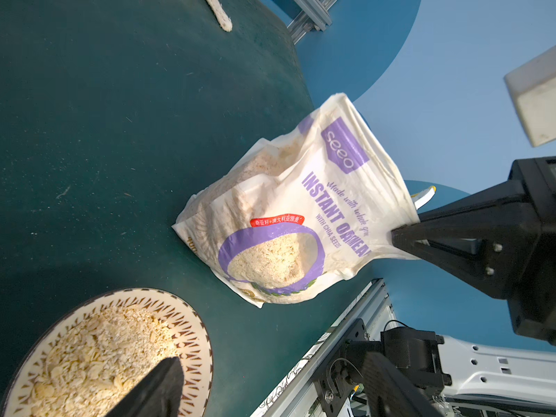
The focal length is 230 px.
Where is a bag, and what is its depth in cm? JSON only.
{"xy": [288, 225], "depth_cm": 17.2}
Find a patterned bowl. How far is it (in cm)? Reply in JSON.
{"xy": [170, 309], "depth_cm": 17.7}
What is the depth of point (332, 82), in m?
0.633
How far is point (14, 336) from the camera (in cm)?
15.1
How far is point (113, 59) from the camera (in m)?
0.245
